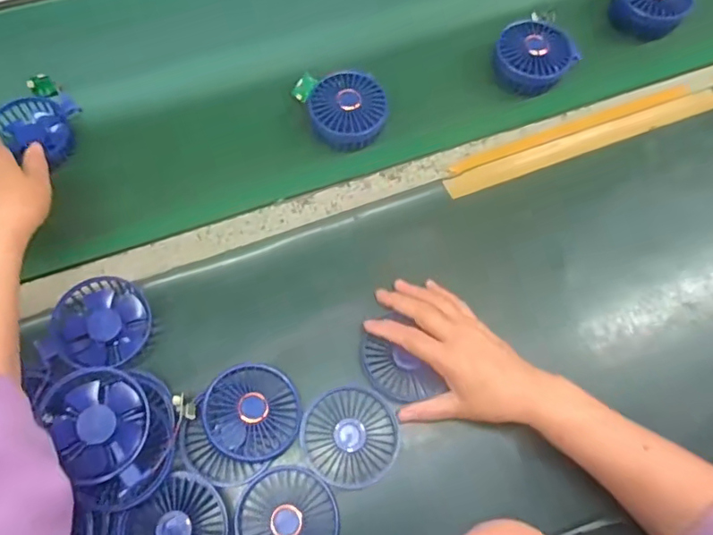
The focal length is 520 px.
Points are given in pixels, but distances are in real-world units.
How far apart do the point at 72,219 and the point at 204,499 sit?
1.192 ft

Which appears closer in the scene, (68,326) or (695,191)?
(68,326)

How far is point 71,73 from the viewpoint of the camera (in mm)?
686

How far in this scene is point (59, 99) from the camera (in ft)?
1.83

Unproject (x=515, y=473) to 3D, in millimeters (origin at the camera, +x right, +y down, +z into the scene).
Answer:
(137, 179, 462)

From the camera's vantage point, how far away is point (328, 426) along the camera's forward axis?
1.568ft

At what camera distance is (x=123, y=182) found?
0.65 m

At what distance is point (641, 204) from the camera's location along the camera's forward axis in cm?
58.1

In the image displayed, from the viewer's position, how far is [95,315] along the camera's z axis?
1.549 ft

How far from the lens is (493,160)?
58.4cm

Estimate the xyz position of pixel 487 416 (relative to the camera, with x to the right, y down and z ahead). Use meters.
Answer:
(0.113, 0.130, 0.462)

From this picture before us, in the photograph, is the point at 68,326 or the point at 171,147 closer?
the point at 68,326

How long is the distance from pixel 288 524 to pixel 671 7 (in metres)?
0.71

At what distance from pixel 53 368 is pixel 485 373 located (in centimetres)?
37.6

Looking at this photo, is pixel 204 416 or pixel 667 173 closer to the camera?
pixel 204 416

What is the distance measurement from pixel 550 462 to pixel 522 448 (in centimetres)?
2.4

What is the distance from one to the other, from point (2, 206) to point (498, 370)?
1.424ft

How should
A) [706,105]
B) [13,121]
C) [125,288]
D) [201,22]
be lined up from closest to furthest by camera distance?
[125,288]
[13,121]
[706,105]
[201,22]

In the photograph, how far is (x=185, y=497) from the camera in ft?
1.40

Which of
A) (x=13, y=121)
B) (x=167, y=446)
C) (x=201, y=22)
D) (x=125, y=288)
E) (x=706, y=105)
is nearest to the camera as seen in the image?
(x=167, y=446)

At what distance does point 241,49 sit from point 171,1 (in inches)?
4.38

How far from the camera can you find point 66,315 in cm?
46.7

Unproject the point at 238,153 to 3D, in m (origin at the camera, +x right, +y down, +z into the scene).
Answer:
(-0.171, -0.164, 0.737)
